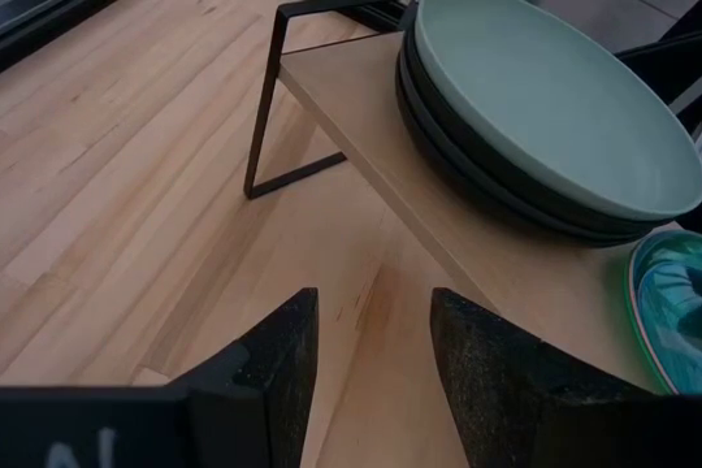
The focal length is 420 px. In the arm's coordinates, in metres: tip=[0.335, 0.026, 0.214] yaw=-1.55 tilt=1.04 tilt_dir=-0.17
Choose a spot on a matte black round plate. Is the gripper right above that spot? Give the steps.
Matte black round plate: pixel (458, 161)
Where the gripper would land: (258, 465)
Offset right in the picture ~ 0.063 m
Offset up in the picture ~ 0.118 m
Picture right, in the arm's axes = (cos(yaw), sin(yaw)) = (cos(-1.55), sin(-1.55)) = (0.021, -1.000)
Picture up, in the arm's axes = (-sin(yaw), cos(yaw)) = (1.000, 0.021)
Move = offset right * picture right + offset up * picture up = 0.063 * (0.021, -1.000) + 0.118 * (1.000, 0.021) = (0.119, -0.061) m
Target = tip + move = (0.335, 0.026) + (0.119, -0.061) = (0.454, -0.035) m
Distance to move = sqrt(0.119**2 + (-0.061)**2) = 0.134 m
Lined up (within 0.02 m)? 0.134 >= 0.02, so no
